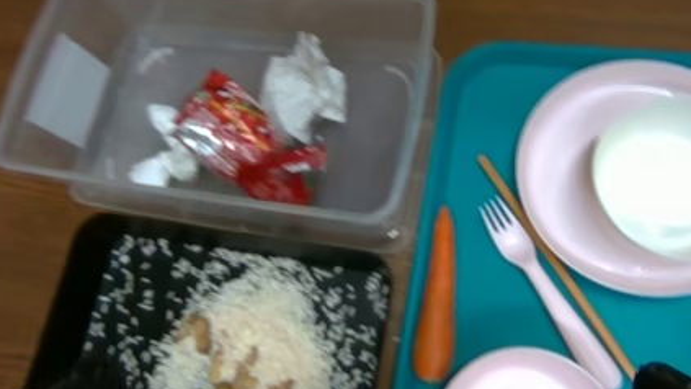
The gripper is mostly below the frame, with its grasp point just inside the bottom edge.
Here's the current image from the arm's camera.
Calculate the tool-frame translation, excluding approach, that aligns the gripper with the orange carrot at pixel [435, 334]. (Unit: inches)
Right by 1.5 in, down by 7.2 in
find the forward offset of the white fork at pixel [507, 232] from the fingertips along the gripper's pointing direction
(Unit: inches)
About 11.2 in
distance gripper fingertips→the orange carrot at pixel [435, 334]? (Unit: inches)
About 11.6 in
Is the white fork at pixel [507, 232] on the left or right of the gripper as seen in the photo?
Right
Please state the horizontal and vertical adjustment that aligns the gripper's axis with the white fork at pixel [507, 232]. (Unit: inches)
Right by 3.8 in, down by 5.3 in
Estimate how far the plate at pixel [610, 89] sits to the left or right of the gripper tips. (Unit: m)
Right by 0.185 m
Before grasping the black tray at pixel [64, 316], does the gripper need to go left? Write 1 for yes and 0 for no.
1
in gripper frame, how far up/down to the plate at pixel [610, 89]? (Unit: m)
Down by 0.038 m
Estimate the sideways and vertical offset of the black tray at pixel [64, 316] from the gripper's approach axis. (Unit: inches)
Left by 10.0 in, down by 7.9 in
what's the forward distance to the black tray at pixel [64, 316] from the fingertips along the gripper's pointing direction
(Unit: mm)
About 265 mm
